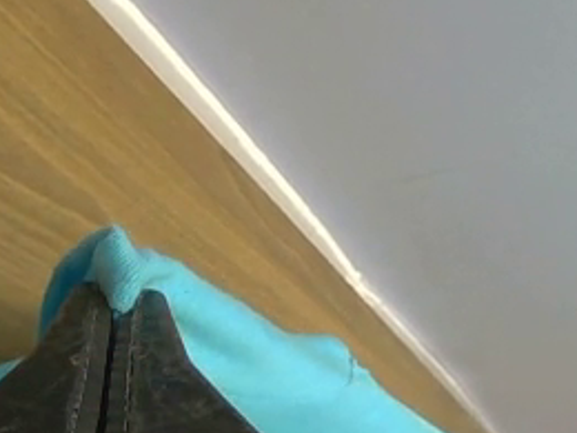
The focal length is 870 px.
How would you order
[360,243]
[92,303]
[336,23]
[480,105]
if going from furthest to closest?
1. [360,243]
2. [480,105]
3. [336,23]
4. [92,303]

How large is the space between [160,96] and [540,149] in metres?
0.209

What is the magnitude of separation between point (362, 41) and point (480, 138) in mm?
102

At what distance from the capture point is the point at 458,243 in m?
0.543

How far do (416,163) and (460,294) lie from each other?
0.613ft

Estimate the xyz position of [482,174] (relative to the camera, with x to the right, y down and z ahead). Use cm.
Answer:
(9.9, -2.2, 47.0)

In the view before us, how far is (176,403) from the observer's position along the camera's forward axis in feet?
0.300

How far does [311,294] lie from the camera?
45.7cm

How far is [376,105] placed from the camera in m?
0.408

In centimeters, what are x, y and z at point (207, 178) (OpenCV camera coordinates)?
(-3.4, -1.6, 35.9)

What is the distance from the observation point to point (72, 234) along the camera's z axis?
10.14 inches

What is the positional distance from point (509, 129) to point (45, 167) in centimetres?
25.3

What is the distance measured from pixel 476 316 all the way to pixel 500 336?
47 millimetres

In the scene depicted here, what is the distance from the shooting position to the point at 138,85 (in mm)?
314

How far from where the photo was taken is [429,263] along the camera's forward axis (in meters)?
0.569

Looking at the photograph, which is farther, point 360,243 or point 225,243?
point 360,243

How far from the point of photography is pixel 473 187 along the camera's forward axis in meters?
0.483

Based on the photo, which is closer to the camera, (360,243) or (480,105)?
(480,105)

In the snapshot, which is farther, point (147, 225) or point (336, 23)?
point (336, 23)

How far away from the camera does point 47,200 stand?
0.812 ft

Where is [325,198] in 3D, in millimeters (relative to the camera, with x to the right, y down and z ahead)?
(19, -10, 485)

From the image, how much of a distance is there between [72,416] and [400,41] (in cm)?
30.2

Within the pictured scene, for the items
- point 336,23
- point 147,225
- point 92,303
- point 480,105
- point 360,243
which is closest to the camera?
point 92,303
